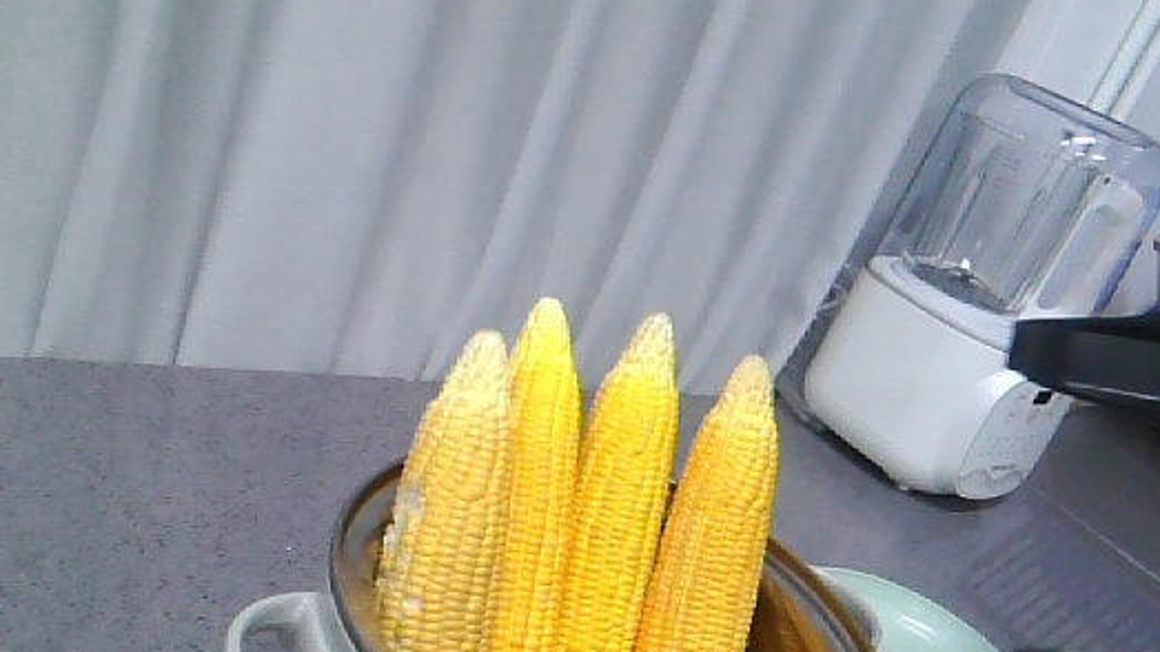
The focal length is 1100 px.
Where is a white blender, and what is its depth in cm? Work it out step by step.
Location: (1032, 200)
Edge pixels: (890, 475), (1087, 110)
Apparent size = √((1087 − 890)² + (475 − 110)²) = 415 px
Actual size ≈ 36.1 cm
Distance from the camera = focal length × actual size ÷ apparent size = 1100 × 36.1 ÷ 415 = 95.7 cm
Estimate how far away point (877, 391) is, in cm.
102.2
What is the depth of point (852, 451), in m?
1.084
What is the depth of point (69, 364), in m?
0.691
